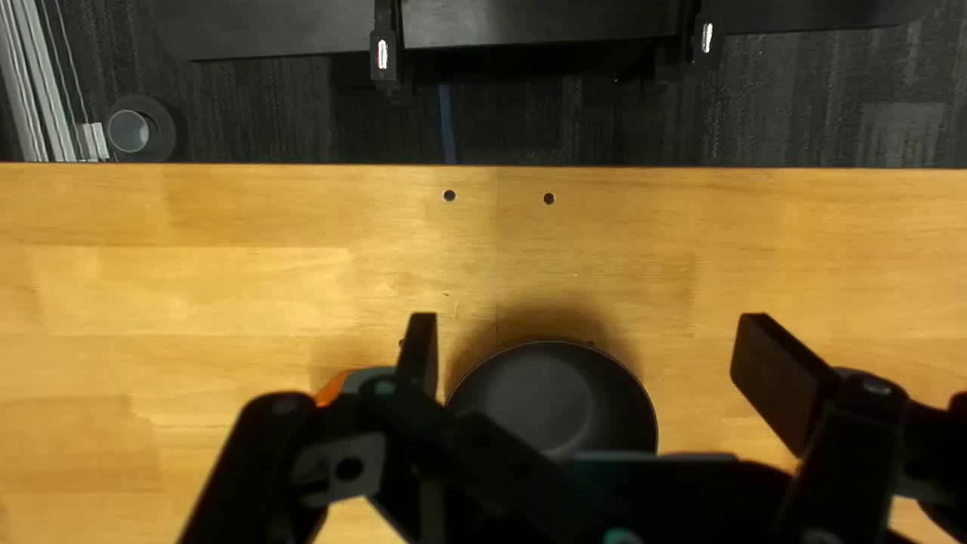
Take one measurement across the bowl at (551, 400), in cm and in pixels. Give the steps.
Real span ≈ 16.0 cm
Edge pixels: (449, 398), (649, 398)
Span in the image = 649 − 449 = 200 px
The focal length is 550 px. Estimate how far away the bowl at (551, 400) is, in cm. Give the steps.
Depth = focal length × real span ÷ span in the image = 550 × 16.0 ÷ 200 = 44.0 cm
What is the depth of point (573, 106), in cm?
115.0
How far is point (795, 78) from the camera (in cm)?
113.5
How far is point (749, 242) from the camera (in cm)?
45.7
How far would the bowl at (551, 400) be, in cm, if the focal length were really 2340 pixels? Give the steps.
Depth = focal length × real span ÷ span in the image = 2340 × 16.0 ÷ 200 = 187.2 cm
